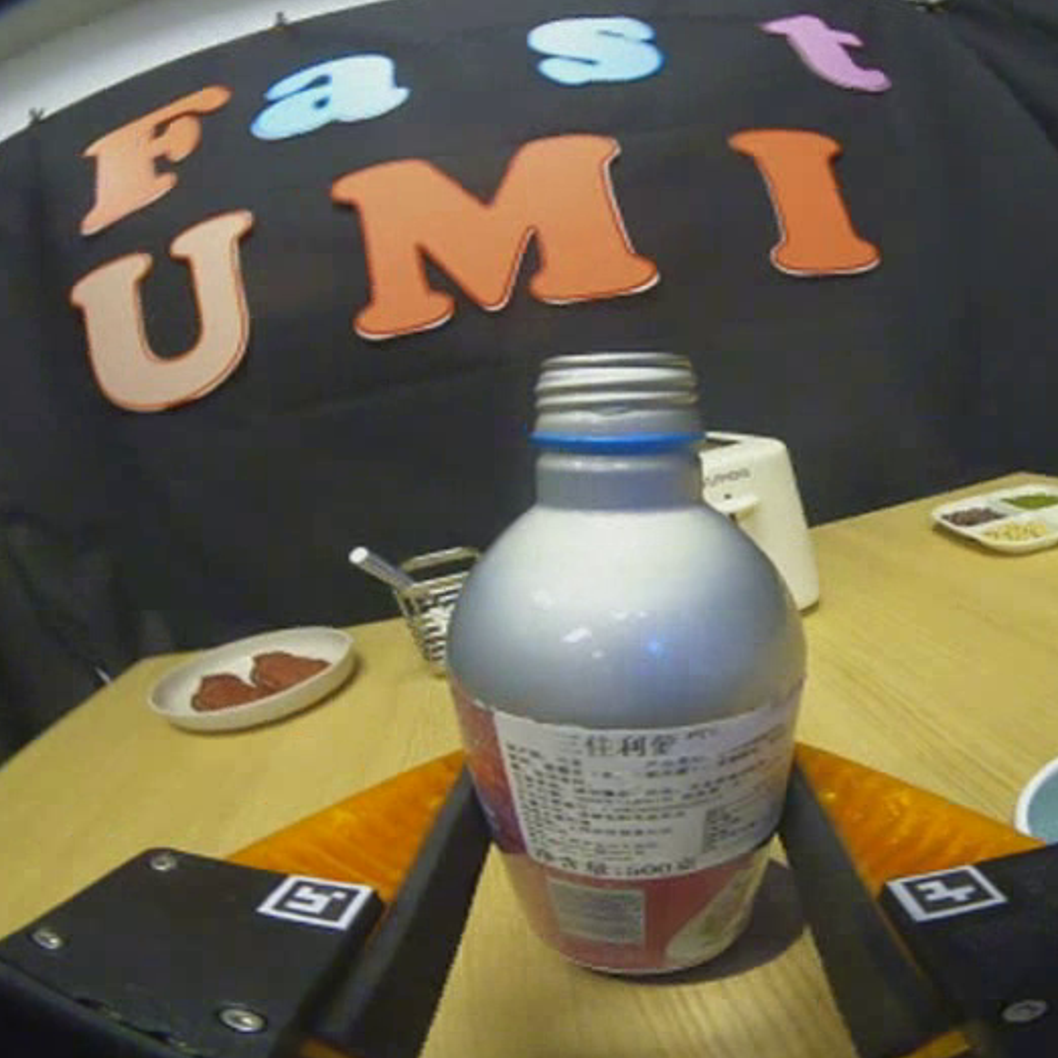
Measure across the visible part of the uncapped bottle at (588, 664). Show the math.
Real size ≈ 6.0 cm
Opposite edges: (446, 664), (805, 664)
Size in the image = 805 − 446 = 359 px
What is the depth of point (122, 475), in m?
0.677
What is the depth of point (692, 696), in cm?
9.5
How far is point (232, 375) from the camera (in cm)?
65.6
